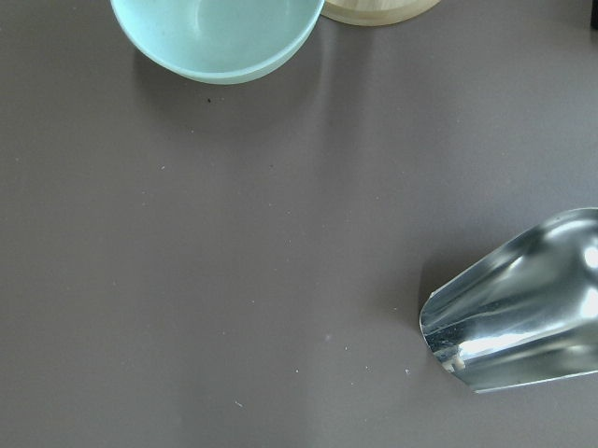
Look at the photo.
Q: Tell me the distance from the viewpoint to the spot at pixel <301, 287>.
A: I'd estimate 30.3 centimeters.
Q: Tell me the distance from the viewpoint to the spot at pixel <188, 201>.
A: I'd estimate 30.9 centimeters.
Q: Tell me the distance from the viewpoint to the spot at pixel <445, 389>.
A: I'd estimate 29.5 centimeters.
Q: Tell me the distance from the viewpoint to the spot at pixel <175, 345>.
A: I'd estimate 30.6 centimeters.
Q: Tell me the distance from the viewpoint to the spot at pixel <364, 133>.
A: I'd estimate 30.5 centimeters.
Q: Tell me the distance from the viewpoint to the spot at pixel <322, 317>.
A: I'd estimate 30.2 centimeters.
